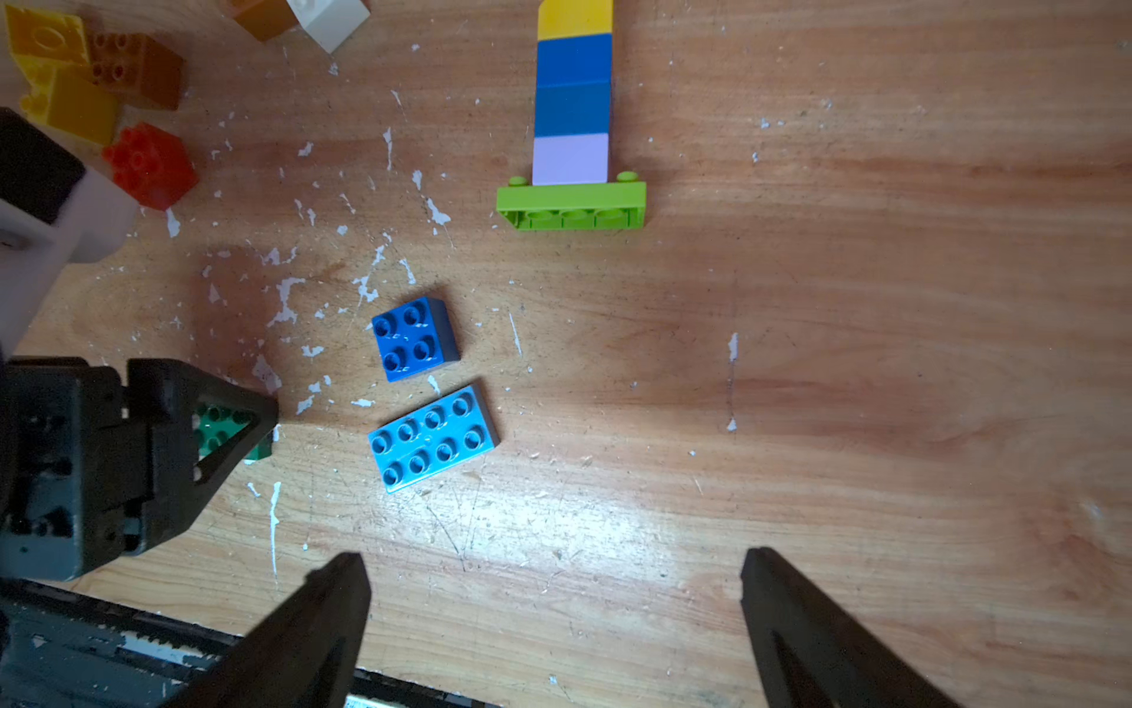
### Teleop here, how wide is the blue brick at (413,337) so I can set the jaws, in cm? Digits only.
3.7

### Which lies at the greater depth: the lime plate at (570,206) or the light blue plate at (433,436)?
light blue plate

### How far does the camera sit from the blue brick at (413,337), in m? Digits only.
0.194

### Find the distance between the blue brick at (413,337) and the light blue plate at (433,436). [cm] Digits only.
4.8

